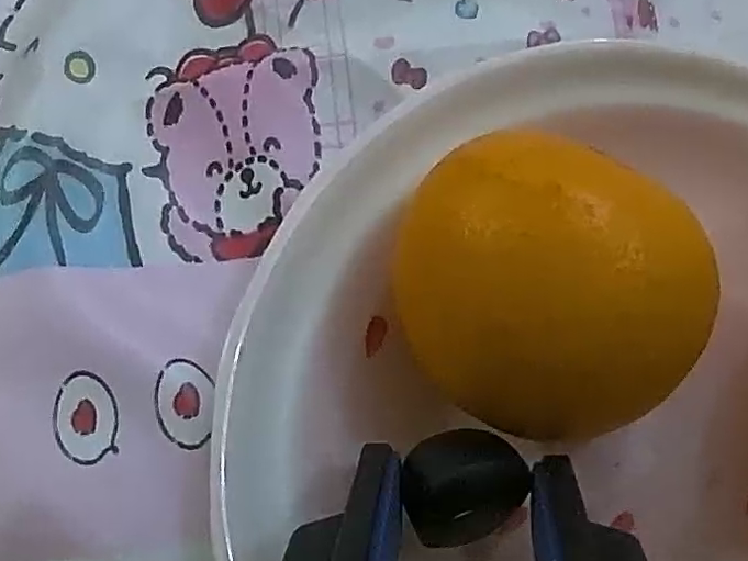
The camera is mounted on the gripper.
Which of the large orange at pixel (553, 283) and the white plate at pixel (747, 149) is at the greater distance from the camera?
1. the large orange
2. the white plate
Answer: 2
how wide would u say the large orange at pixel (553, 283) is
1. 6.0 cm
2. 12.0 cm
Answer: 1
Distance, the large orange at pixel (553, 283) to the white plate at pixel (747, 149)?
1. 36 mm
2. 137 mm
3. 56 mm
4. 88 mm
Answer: 4
